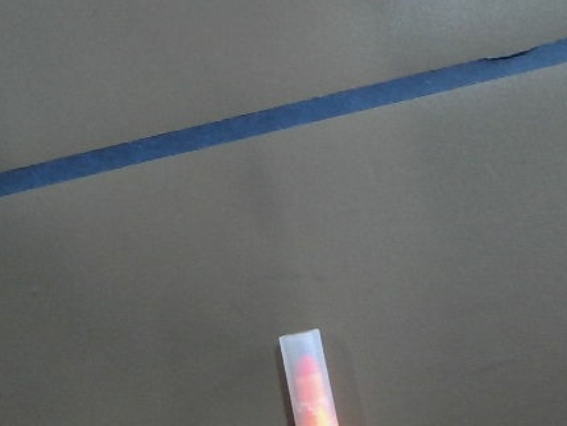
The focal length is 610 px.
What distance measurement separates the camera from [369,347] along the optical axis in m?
0.239

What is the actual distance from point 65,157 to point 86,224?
3.0 centimetres

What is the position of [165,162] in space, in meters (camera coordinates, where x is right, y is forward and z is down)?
(-0.049, 0.253, -0.021)

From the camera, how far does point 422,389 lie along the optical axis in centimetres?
23.6

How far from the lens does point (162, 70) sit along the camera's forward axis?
259 mm

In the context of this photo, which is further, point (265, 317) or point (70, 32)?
point (70, 32)

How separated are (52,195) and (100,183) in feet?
0.067

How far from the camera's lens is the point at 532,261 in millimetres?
240

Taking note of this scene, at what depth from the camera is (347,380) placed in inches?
9.35

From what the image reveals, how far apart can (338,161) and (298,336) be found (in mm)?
71

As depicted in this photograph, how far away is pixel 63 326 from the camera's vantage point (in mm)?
246

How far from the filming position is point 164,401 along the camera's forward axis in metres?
0.240

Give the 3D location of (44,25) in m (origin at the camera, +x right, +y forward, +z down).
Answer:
(-0.104, 0.264, -0.081)

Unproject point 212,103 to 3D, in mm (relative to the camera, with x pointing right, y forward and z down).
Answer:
(-30, 256, -46)

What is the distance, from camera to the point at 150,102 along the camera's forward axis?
0.257m

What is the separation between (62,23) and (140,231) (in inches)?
3.89

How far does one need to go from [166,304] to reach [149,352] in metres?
0.019

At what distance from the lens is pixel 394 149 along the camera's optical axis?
24.9 cm

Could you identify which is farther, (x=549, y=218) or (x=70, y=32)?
(x=70, y=32)

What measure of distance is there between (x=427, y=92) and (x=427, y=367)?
11.0cm
